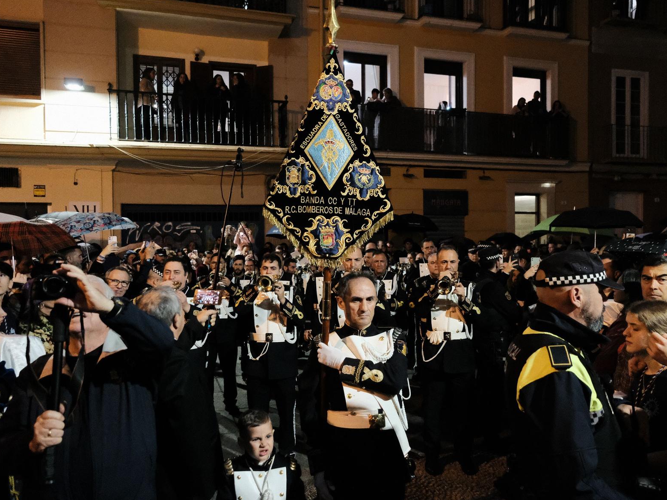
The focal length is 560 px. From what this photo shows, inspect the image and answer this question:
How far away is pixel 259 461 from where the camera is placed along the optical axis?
382 centimetres

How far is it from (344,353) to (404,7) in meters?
16.0

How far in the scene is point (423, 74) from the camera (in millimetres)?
17354

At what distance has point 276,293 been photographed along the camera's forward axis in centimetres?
613

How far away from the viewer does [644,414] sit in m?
2.74

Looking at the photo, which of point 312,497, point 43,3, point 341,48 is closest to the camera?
point 312,497

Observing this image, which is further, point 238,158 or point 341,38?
point 341,38

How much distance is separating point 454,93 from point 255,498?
16366 millimetres

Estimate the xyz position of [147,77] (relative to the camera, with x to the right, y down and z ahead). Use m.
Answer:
(-5.00, -4.66, 15.12)

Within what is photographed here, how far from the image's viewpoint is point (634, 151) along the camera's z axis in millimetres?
19280

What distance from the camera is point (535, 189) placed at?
18580 mm

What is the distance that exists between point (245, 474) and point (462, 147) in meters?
15.4

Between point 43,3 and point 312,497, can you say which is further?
point 43,3

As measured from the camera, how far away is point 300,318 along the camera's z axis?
20.4 ft

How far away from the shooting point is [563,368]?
2.32m

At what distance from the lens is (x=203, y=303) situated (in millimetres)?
5438

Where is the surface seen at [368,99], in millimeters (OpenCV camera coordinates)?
(1055, -4509, 16765)

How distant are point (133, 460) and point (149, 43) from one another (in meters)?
15.2

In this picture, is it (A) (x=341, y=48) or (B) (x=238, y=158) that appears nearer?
(B) (x=238, y=158)

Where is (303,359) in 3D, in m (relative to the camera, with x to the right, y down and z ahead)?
(-0.52, 1.93, 9.90)

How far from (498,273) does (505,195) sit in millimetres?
12068

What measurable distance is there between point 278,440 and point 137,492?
11.3ft

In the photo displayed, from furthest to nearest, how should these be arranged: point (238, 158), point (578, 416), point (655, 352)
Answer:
point (238, 158)
point (655, 352)
point (578, 416)
